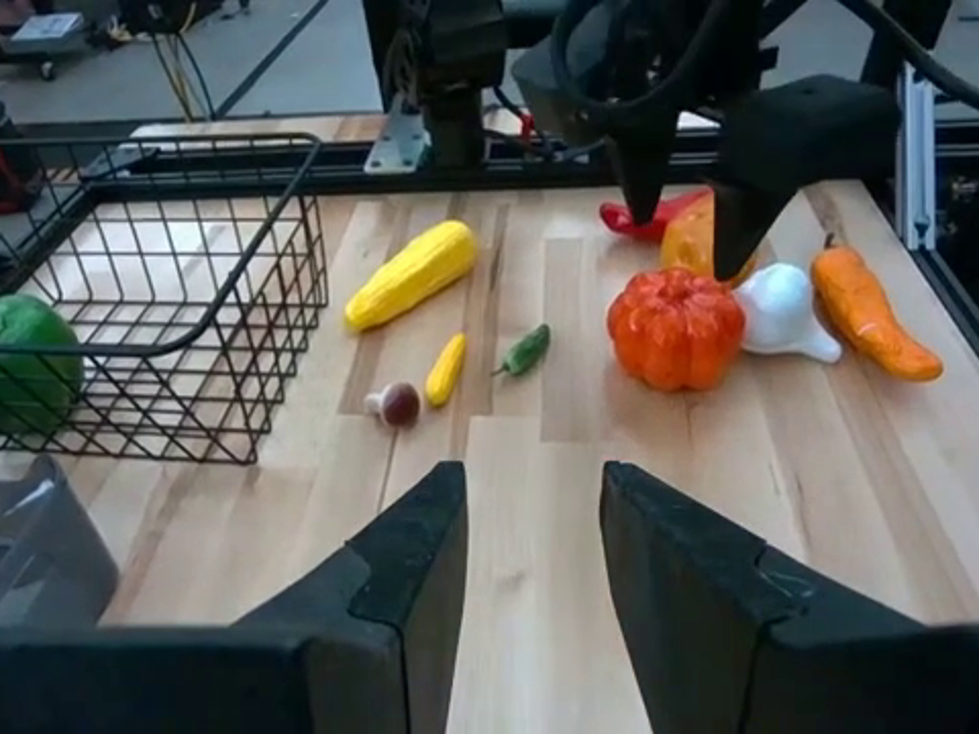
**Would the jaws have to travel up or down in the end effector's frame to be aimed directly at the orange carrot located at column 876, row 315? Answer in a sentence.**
To aim directly at the orange carrot located at column 876, row 315, the end effector must shift, in its own frame, down.

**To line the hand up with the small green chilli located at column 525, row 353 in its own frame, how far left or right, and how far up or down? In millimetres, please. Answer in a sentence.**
Aligning the claw with the small green chilli located at column 525, row 353 in the tool frame takes 21 millimetres right and 81 millimetres down.

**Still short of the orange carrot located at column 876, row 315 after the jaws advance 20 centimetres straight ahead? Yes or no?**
yes

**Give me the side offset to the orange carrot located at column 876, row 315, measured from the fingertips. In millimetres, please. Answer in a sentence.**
Seen from the wrist camera, the orange carrot located at column 876, row 315 is offset from the fingertips by 236 millimetres right.

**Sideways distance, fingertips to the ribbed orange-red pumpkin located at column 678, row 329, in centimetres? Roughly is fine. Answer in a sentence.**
To line the gripper up with the ribbed orange-red pumpkin located at column 678, row 329, it needs to move 11 centimetres right.

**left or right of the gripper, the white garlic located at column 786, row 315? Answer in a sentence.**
To line up with the white garlic located at column 786, row 315, the gripper must shift right.

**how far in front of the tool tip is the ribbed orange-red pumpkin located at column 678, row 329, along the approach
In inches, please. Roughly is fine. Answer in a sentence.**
Projected onto the approach axis, the distance from the fingertips to the ribbed orange-red pumpkin located at column 678, row 329 comes to 11 inches.

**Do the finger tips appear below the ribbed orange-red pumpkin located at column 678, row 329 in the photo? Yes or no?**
Yes.

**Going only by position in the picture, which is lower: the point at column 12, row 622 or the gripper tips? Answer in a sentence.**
The point at column 12, row 622 is lower in the picture.

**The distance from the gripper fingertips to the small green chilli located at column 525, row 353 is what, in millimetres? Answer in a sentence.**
The gap between the jaw tips and the small green chilli located at column 525, row 353 is about 327 millimetres.

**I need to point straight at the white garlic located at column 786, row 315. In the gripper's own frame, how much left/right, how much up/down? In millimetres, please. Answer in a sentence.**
The alignment correction needed for the white garlic located at column 786, row 315 in the tool frame is 179 millimetres right and 48 millimetres down.

